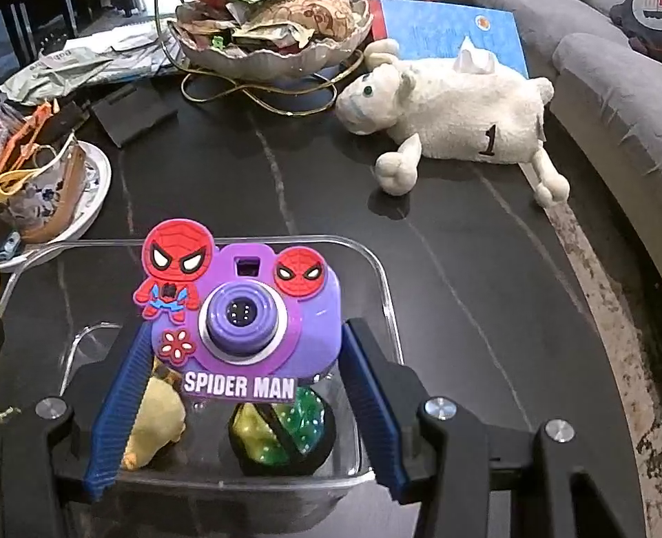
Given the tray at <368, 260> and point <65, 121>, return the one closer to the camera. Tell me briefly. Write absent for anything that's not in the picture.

The tray at <368, 260> is nearer the lens.

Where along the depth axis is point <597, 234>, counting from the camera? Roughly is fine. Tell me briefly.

It's about 1012 mm away.

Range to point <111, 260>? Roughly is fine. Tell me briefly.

261 mm from the camera.

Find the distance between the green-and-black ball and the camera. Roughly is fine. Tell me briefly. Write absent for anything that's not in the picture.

Roughly 219 mm from the viewpoint.

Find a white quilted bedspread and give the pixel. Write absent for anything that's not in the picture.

absent

